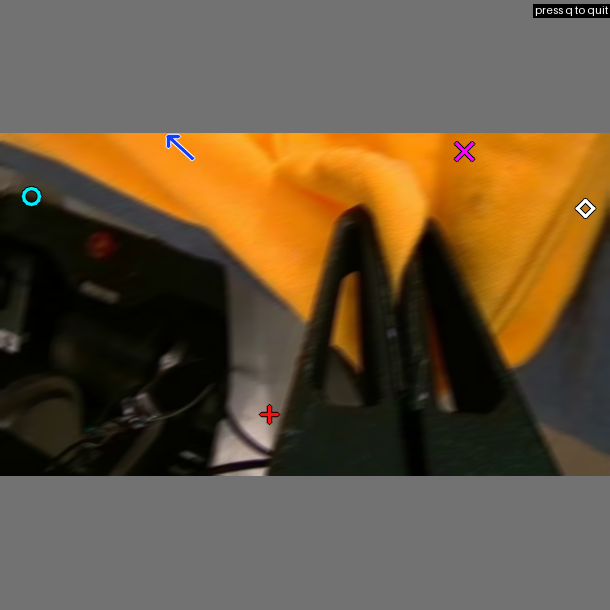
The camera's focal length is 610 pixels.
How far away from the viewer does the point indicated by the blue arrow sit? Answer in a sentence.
The point indicated by the blue arrow sits about 16.2 cm away.
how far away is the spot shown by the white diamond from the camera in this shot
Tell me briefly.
15.5 cm from the camera.
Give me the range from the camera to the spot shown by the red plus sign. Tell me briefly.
Roughly 60.7 cm.
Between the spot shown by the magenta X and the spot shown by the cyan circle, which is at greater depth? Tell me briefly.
Looks like the spot shown by the cyan circle.
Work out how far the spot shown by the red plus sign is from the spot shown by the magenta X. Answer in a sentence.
That's roughly 49.0 cm.
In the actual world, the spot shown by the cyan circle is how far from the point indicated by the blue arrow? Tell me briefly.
Straight line: 56.8 cm.
